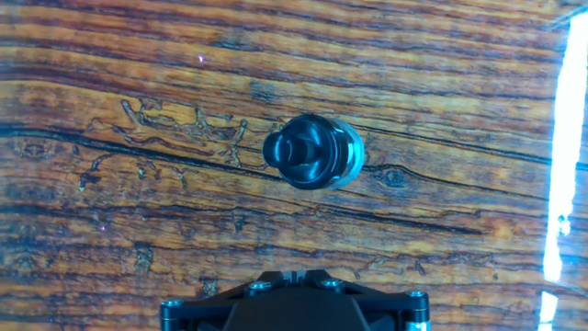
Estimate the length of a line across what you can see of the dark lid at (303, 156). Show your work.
Physical size ~ 6.2 cm
Opposite edges: (282, 176), (334, 127)
Size in the image = sqrt((334 - 282)**2 + (176 - 127)**2) = 71 px
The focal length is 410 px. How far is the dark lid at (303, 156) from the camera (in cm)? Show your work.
Depth = focal length * physical size / size in the image = 410 * 6.2 / 71 = 35.8 cm
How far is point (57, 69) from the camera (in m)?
0.45
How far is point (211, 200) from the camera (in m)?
0.46
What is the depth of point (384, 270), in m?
0.47
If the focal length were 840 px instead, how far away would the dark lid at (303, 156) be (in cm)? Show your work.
Depth = focal length * physical size / size in the image = 840 * 6.2 / 71 = 73.4 cm
